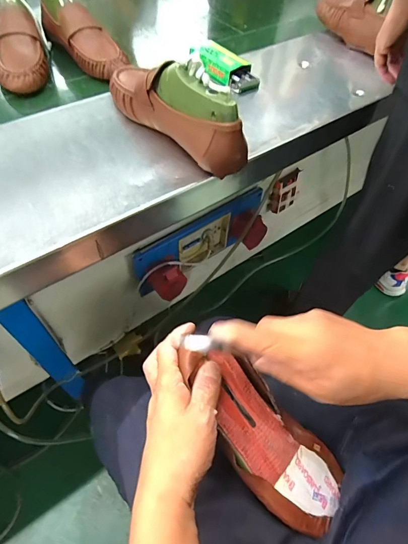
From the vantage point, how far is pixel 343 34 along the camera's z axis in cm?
66.9

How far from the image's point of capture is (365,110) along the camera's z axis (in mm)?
547

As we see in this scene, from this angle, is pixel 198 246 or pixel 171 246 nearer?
pixel 171 246

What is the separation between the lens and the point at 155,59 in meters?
1.38

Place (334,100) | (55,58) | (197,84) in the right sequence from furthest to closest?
(55,58)
(334,100)
(197,84)

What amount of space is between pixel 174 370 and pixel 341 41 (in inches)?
28.85

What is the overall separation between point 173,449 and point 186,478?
0.076ft

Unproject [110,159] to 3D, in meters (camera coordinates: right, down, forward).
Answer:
(-0.121, -0.145, 0.435)

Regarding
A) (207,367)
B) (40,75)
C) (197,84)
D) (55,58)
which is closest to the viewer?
(207,367)

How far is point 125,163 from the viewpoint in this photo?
0.43 m

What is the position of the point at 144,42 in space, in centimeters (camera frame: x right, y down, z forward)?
(-23.6, -90.8, 132.7)

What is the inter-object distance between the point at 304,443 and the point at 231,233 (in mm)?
568

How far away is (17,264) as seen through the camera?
1.092 feet

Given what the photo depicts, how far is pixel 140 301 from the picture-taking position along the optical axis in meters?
0.81

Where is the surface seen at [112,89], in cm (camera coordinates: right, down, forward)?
(-13.5, -26.9, 49.5)

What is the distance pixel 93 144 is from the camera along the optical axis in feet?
1.48

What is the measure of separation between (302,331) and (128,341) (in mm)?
774

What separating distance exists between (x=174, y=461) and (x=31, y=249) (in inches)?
9.59

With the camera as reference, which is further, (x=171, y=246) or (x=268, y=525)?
(x=171, y=246)

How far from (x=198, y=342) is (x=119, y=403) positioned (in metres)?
0.26

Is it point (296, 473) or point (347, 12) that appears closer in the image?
point (296, 473)

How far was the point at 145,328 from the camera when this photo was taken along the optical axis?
1008mm

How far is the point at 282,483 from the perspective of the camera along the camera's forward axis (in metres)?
0.34
